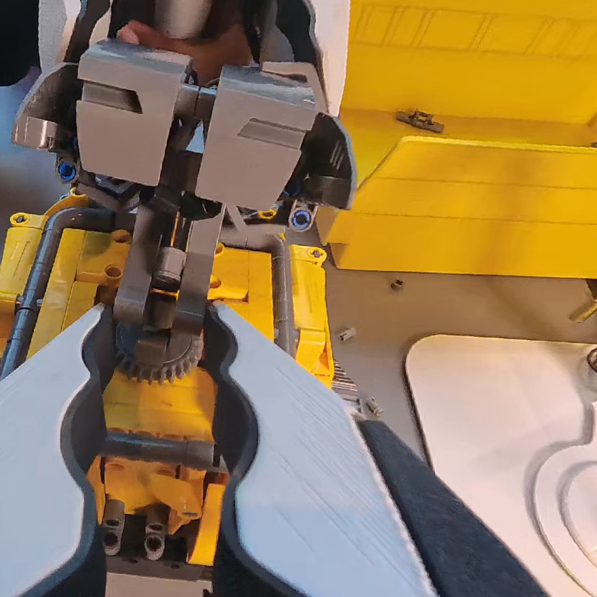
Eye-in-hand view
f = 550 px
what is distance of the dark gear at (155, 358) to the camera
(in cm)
14.9 centimetres
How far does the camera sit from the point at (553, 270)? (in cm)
40.6 centimetres
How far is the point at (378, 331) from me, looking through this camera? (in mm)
345 millimetres
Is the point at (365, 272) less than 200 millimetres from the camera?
No
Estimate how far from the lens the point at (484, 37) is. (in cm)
49.1 centimetres
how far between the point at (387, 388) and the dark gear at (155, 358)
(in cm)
19.3 centimetres
